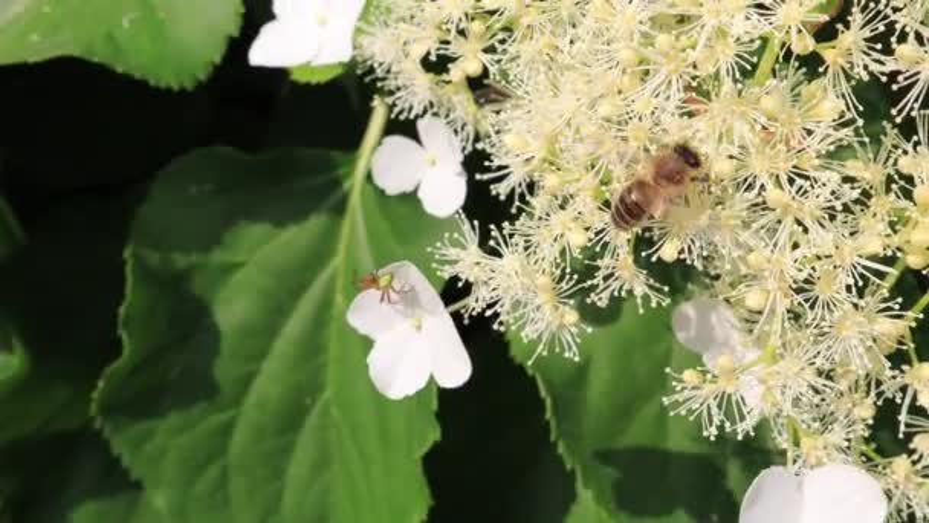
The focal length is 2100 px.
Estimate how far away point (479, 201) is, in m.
0.297
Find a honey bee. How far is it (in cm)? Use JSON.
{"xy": [656, 187], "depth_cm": 24.9}
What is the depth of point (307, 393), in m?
0.297
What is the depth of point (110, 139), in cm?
32.2
